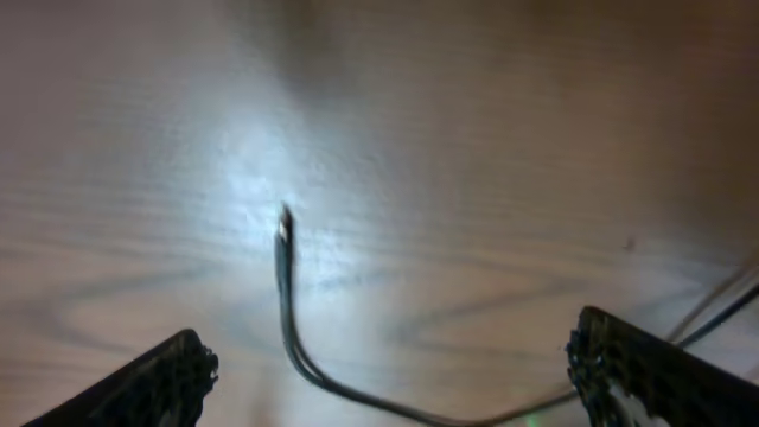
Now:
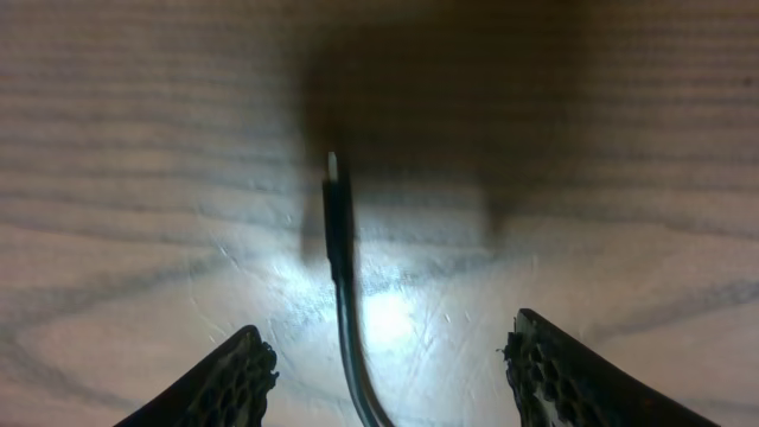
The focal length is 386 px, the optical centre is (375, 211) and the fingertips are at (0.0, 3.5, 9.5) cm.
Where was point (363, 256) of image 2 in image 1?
[300, 271]
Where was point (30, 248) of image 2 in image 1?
[62, 258]
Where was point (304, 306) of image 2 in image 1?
[261, 295]
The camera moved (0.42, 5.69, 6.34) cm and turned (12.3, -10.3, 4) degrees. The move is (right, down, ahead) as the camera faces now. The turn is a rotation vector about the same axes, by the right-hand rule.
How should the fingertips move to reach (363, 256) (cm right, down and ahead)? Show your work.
In image 1: (300, 271)
Lens distortion: small
Corrected for the turn = (300, 271) rotated by (-12.3, 10.3, -4) degrees = (376, 361)
Disparity in y = 361 - 256 = 105 px
Pixels from centre = 361 - 211 = 150 px
Depth = (focal length * move down - pixels from centre * move ahead) / disparity = (386 * 5.69 - 150 * 6.34) / 105 = (2196.34 - 951) / 105 = 1245.34 / 105 = 11.9 cm
Right of the camera = (x - centre x) * depth / focal length = (363 - 375) * 11.9 / 386 = -0.4 cm
Down from the camera = (y - centre y) * depth / focal length = (256 - 211) * 11.9 / 386 = 1.4 cm
From the fingertips = (right, down, depth) - fingertips = (-0.4, 1.4, 11.9) - (0.0, 3.5, 9.5) = (-0.4, -2.1, 2.4) cm
If I closed now, would that point be between the fingertips? no
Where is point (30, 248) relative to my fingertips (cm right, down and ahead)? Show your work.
In image 1: (62, 258)
Lens distortion: small
Corrected for the turn = (62, 258) rotated by (-12.3, 10.3, -4) degrees = (157, 353)
Disparity in x = 157 - 30 = 127 px
Pixels from centre = 157 - 375 = -218 px
Depth = (focal length * move right - pixels from centre * move ahead) / disparity = (386 * 0.42 - (-218) * 6.34) / 127 = (162.12 - (-1382.12)) / 127 = 1544.24 / 127 = 12.2 cm
Right of the camera: about -11.1 cm
Down from the camera: about 1.2 cm
From the fingertips = (right, down, depth) - fingertips = (-11.1, 1.2, 12.2) - (0.0, 3.5, 9.5) = (-11.1, -2.3, 2.7) cm
If I closed now, would that point be between the fingertips? no
